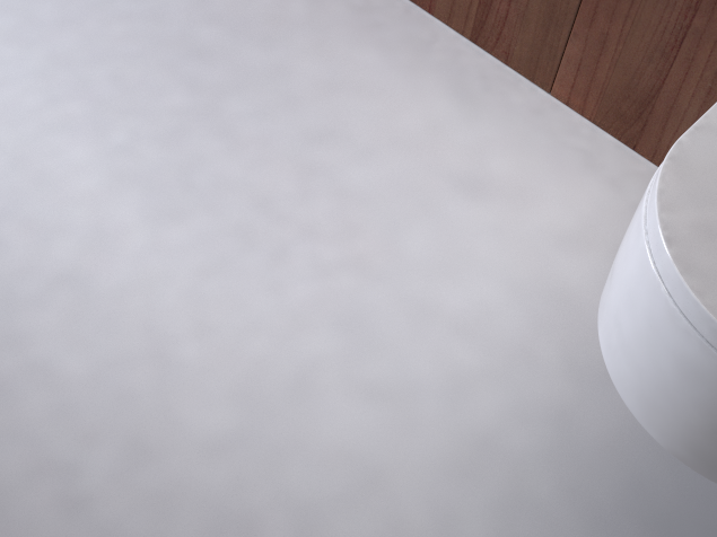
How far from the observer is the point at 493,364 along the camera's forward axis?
1227mm

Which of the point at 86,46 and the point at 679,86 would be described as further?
the point at 86,46

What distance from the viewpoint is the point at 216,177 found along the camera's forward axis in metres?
1.36

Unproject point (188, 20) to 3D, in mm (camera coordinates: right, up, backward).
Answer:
(-265, 386, -1539)

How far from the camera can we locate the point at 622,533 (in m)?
1.12

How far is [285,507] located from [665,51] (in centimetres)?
76

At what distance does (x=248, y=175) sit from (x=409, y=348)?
339mm

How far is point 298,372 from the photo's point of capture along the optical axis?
3.92 ft

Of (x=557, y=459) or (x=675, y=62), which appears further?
(x=675, y=62)

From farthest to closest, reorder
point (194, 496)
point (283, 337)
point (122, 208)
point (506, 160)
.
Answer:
point (506, 160), point (122, 208), point (283, 337), point (194, 496)

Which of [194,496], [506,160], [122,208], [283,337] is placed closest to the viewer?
[194,496]

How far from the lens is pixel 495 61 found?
155cm

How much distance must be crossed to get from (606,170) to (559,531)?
21.8 inches

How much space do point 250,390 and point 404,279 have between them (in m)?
0.25

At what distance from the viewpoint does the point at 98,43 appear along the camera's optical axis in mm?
1492

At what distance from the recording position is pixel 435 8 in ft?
5.19

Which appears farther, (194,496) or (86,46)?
(86,46)

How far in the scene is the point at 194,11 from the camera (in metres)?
1.55

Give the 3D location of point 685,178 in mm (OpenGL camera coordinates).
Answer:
(271, 75, -836)

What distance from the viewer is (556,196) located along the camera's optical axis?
4.58ft

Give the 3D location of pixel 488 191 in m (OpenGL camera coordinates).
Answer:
(0.18, 0.11, -1.39)

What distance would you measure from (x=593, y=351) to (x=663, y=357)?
43cm

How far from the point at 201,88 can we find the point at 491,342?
1.87ft
